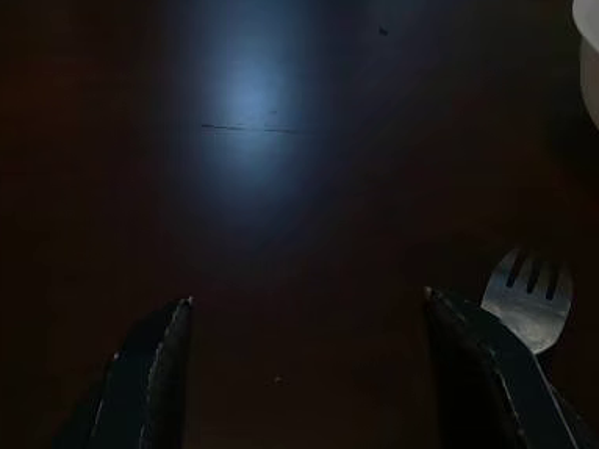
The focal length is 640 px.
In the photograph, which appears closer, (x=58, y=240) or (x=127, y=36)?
(x=58, y=240)

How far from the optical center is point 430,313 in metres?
0.106

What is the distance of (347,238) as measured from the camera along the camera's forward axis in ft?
0.788

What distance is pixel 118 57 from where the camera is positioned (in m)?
0.327

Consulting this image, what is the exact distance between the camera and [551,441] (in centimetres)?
7.3

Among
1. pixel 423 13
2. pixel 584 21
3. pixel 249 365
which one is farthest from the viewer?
pixel 423 13

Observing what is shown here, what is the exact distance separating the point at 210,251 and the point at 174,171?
0.049 meters

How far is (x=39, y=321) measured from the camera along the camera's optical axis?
202mm

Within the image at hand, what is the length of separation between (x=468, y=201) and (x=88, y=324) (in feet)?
0.501

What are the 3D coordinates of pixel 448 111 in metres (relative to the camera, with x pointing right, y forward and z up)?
(0.069, 0.308, 0.053)

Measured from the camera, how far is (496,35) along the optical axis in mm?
368

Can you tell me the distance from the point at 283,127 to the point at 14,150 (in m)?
0.116

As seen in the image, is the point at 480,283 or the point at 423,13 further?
the point at 423,13

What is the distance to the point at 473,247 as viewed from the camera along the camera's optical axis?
0.241m

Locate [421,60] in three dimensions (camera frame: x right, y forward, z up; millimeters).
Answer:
(64, 344, 86)

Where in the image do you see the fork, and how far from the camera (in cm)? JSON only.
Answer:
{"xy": [518, 307], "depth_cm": 21.1}

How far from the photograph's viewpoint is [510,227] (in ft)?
0.818

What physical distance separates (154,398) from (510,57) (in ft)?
1.048
